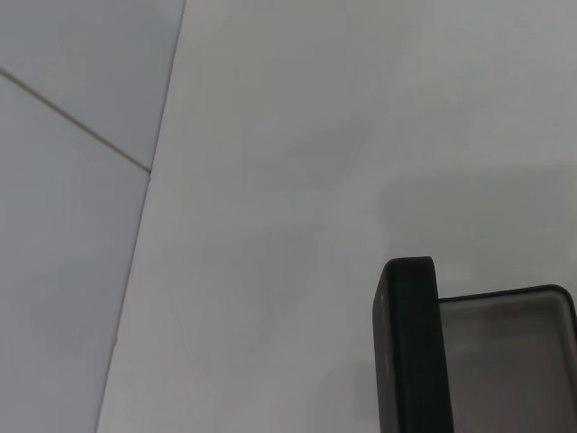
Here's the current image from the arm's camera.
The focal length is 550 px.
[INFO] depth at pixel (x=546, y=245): 27.4 cm
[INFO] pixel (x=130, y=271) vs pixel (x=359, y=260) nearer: pixel (x=359, y=260)
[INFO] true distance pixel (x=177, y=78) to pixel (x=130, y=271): 17.7 cm
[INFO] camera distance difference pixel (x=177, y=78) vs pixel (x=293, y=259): 13.1 cm
